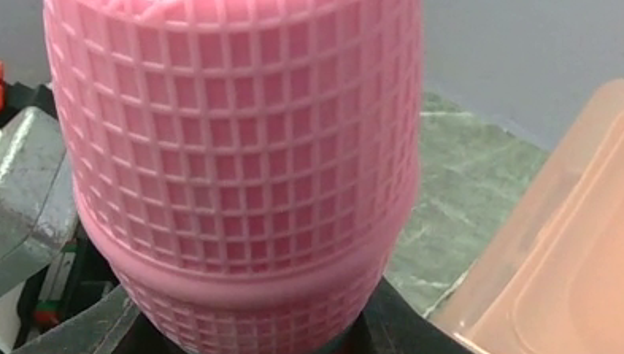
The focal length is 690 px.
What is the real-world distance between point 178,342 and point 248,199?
0.119ft

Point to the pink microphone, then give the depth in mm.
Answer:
(234,92), 61 mm

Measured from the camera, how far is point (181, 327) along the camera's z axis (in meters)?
0.090

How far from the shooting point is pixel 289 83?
62 mm

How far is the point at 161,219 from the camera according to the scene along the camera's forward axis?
0.236 feet

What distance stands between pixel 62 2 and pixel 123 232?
26 millimetres

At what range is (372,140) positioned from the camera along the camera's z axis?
0.238 feet

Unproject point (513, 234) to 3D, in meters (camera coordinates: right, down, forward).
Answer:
(0.091, 0.026, 0.316)

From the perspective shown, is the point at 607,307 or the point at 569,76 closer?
the point at 607,307

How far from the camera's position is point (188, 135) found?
2.52 inches

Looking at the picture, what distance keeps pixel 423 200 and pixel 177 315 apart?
517 mm

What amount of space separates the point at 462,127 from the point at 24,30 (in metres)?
0.380

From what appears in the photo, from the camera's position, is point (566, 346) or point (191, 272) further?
point (566, 346)

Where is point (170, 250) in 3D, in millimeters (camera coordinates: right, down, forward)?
(-15, 8, 75)

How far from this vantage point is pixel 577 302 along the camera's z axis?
286 millimetres

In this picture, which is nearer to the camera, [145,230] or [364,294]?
[145,230]

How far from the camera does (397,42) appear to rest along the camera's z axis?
0.069 metres

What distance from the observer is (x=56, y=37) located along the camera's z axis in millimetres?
65
